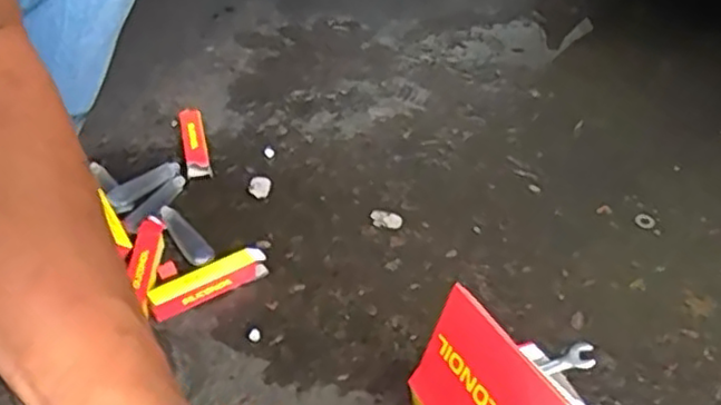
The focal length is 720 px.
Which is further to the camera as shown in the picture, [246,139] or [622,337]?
[246,139]

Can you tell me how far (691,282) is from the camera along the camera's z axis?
731 millimetres

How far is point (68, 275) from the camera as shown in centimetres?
26.3

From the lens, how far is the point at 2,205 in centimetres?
26.4

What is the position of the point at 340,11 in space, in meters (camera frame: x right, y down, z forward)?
(-0.033, -0.314, 1.182)

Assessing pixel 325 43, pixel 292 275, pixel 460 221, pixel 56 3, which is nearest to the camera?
pixel 56 3

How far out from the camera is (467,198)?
0.83m

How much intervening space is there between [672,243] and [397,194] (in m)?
0.30

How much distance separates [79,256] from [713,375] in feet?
1.87

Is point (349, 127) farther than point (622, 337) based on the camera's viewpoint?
Yes

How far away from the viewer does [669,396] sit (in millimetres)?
620

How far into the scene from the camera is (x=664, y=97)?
1.11 metres

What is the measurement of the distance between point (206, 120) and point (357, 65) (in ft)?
0.80

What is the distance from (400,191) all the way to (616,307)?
0.874 ft

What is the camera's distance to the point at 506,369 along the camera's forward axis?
19.16 inches

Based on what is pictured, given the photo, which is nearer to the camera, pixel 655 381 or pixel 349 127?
pixel 655 381

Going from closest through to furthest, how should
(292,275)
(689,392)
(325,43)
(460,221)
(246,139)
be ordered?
1. (689,392)
2. (292,275)
3. (460,221)
4. (246,139)
5. (325,43)

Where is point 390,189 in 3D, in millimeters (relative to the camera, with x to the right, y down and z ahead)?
(35, -15, 837)

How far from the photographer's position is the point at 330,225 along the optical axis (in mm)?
783

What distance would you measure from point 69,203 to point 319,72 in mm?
772

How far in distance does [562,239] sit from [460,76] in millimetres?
338

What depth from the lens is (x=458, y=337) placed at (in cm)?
52.5

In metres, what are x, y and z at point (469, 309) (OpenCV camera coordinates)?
(0.078, 0.076, 0.514)
